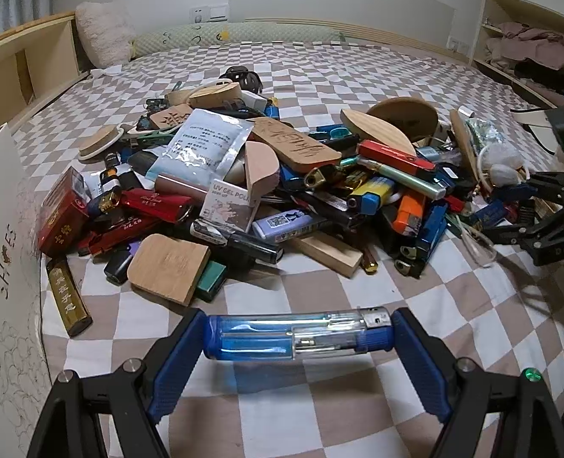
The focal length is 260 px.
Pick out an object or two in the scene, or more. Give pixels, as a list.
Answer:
- clear blue lighter [299,335]

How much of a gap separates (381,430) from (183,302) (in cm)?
13.6

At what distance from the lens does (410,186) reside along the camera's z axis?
0.188 meters

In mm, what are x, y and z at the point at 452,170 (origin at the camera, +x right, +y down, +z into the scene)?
(183, -66, 235)

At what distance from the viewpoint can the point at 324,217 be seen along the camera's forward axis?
0.600ft

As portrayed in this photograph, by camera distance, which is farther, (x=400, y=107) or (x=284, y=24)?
(x=284, y=24)

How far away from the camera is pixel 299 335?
0.105 m

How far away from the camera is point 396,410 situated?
10.6 centimetres

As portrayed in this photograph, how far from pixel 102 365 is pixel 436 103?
2.299ft

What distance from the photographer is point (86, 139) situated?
334mm

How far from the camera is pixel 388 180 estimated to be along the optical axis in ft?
0.654

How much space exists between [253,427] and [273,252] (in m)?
0.103

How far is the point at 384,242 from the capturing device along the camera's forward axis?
198 mm

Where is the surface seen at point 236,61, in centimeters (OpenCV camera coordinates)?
(-13.5, -47.6, 62.6)

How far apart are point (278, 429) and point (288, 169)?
176mm

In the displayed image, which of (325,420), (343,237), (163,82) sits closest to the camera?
(325,420)

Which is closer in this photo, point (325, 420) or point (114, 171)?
point (325, 420)

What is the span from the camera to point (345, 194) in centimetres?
19.4
